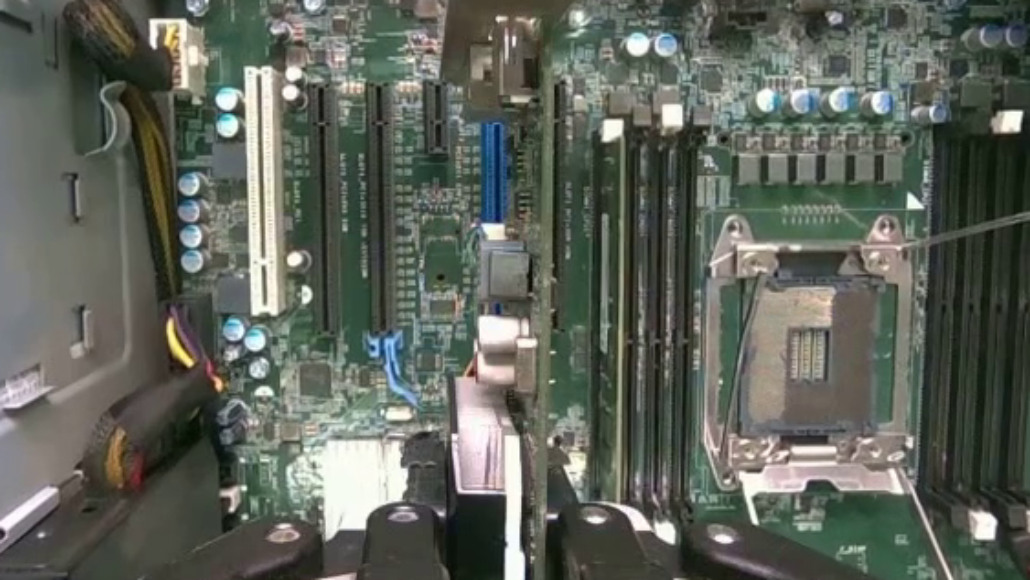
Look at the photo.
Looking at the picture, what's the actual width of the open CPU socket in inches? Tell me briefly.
Around 3.0 in across.
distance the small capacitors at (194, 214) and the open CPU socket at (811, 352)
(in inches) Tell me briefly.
Around 9.0 in.
